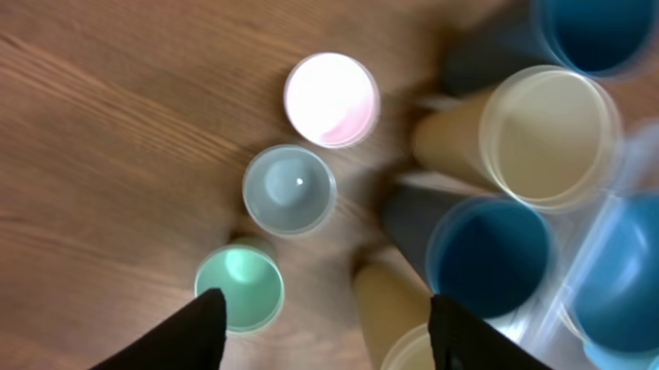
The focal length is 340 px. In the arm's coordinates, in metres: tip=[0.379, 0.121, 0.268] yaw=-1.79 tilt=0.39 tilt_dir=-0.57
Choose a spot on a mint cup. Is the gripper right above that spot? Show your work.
Mint cup: at (239, 270)
Spot straight below the gripper: (295, 193)
Gap right in the picture: about -0.062 m
Gap up in the picture: about -0.086 m
Picture right, in the arm's axes = (cos(yaw), sin(yaw)) = (cos(-1.79), sin(-1.79)) = (-0.217, -0.976)
Picture up, in the arm's axes = (-sin(yaw), cos(yaw)) = (0.976, -0.217)
Move = gap right * picture right + gap up * picture up = -0.062 * (-0.217, -0.976) + (-0.086) * (0.976, -0.217) = (-0.070, 0.079) m
Target = tip + move = (0.379, 0.121) + (-0.070, 0.079) = (0.309, 0.200) m
Distance to move = sqrt((-0.070)^2 + 0.079^2) = 0.106 m
Lined up (within 0.02 m)? 0.106 >= 0.02, so no
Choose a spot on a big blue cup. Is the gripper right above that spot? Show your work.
Big blue cup: at (587, 35)
Spot straight below the gripper: (295, 193)
Gap right in the picture: about 0.222 m
Gap up in the picture: about 0.138 m
Picture right, in the arm's axes = (cos(yaw), sin(yaw)) = (cos(-1.79), sin(-1.79)) = (-0.217, -0.976)
Picture up, in the arm's axes = (-sin(yaw), cos(yaw)) = (0.976, -0.217)
Move = gap right * picture right + gap up * picture up = 0.222 * (-0.217, -0.976) + 0.138 * (0.976, -0.217) = (0.087, -0.247) m
Target = tip + move = (0.379, 0.121) + (0.087, -0.247) = (0.466, -0.126) m
Distance to move = sqrt(0.087^2 + (-0.247)^2) = 0.262 m
Lined up (within 0.02 m)? 0.262 >= 0.02, so no
